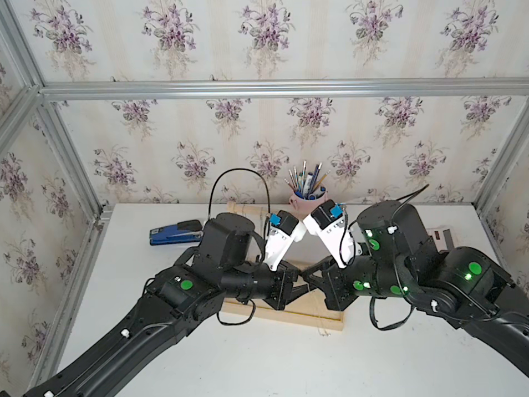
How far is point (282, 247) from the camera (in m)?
0.629
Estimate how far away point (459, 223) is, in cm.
121.6
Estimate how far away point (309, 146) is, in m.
1.130
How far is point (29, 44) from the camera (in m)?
0.882
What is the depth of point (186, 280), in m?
0.540
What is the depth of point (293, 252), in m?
0.632
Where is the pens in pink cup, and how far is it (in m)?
(307, 185), 1.137 m
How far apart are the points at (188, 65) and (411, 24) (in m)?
0.514
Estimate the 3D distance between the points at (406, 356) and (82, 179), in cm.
97.6
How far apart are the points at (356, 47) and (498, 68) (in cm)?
34.6
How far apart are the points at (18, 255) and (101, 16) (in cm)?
55.1
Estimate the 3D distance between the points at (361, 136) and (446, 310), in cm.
76.6
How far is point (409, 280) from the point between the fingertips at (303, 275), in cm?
21.8
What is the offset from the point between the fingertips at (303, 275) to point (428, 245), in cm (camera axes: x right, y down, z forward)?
14.0, -4.8, -17.4
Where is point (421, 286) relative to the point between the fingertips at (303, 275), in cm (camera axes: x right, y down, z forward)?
12.0, -0.3, -20.4
